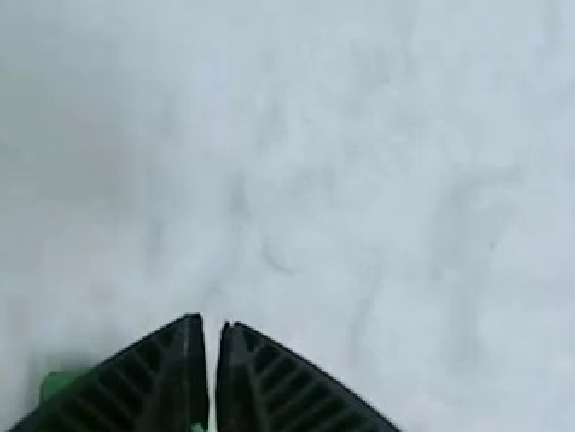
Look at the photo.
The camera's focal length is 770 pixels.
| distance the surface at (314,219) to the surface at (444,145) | 30mm |
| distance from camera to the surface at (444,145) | 156mm |
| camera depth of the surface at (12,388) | 166mm |
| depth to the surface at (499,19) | 152mm |
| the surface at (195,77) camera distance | 154mm |
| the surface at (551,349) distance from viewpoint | 163mm |
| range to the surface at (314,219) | 159mm |
